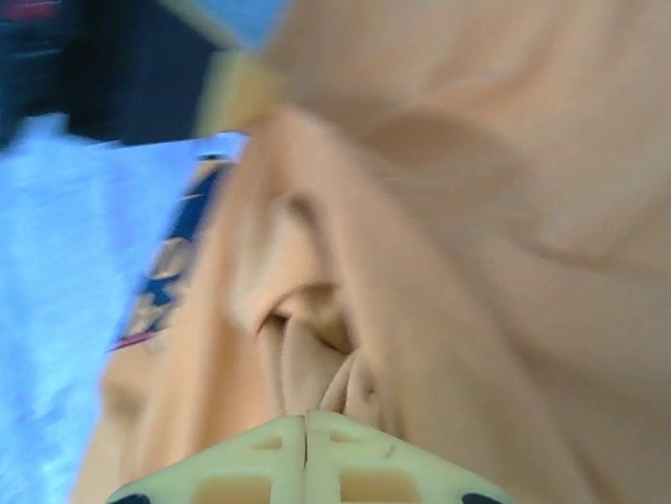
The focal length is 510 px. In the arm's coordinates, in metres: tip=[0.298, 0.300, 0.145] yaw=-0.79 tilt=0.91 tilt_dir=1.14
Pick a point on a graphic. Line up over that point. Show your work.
Graphic: at (162, 286)
Spot straight below the gripper: (437, 446)
Offset right in the picture ~ -0.137 m
Offset up in the picture ~ 0.085 m
Picture right, in the arm's axes = (cos(yaw), sin(yaw)) = (cos(-0.79), sin(-0.79)) = (0.704, -0.710)
Picture up, in the arm's axes = (-sin(yaw), cos(yaw)) = (0.710, 0.704)
Move = offset right * picture right + offset up * picture up = -0.137 * (0.704, -0.710) + 0.085 * (0.710, 0.704) = (-0.036, 0.157) m
Target = tip + move = (0.298, 0.300) + (-0.036, 0.157) = (0.262, 0.457) m
Length of the move = sqrt((-0.036)**2 + 0.157**2) = 0.161 m
Lined up before the move (within 0.02 m)? 0.161 >= 0.02, so no
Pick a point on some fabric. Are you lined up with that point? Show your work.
Fabric: at (506, 195)
Spot straight below the gripper: (437, 446)
Offset right in the picture ~ 0.042 m
Offset up in the picture ~ 0.098 m
Picture right, in the arm's axes = (cos(yaw), sin(yaw)) = (cos(-0.79), sin(-0.79)) = (0.704, -0.710)
Picture up, in the arm's axes = (-sin(yaw), cos(yaw)) = (0.710, 0.704)
Move = offset right * picture right + offset up * picture up = 0.042 * (0.704, -0.710) + 0.098 * (0.710, 0.704) = (0.099, 0.039) m
Target = tip + move = (0.298, 0.300) + (0.099, 0.039) = (0.397, 0.339) m
Length of the move = sqrt(0.099**2 + 0.039**2) = 0.106 m
Lined up (within 0.02 m)? 0.106 >= 0.02, so no
